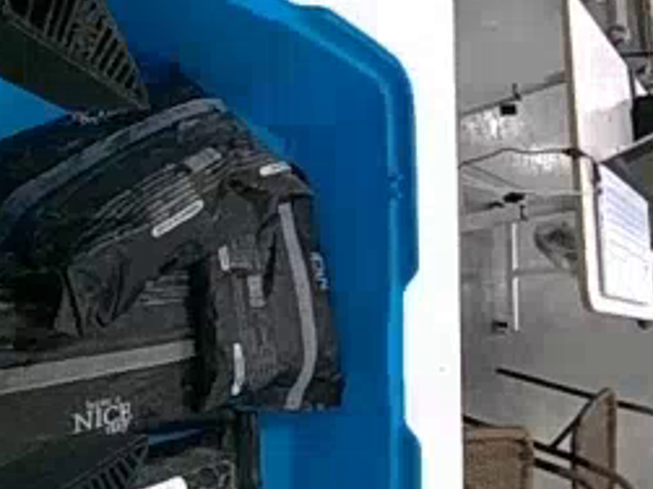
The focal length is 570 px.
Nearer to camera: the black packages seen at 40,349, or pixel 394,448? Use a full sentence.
Of the black packages seen at 40,349 and pixel 394,448, the lower depth value goes to the black packages seen at 40,349.
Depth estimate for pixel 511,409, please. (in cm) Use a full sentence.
Along the camera's viewing axis, pixel 511,409 is 219.3cm out.
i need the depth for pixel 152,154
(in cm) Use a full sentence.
Pixel 152,154 lies at roughly 21.5cm from the camera.
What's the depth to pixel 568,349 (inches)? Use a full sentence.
In camera coordinates, pixel 568,349 has a depth of 108.6in.
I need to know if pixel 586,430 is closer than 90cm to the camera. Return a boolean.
False
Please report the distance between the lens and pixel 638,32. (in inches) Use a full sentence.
Seen from the camera, pixel 638,32 lies at a depth of 177.0in.
